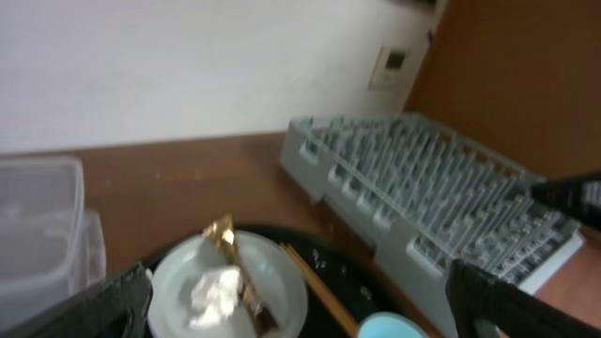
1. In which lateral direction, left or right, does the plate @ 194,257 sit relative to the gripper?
Left.
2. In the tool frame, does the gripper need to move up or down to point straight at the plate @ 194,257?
Down.
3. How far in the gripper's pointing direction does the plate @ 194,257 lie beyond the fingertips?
9.4 inches.
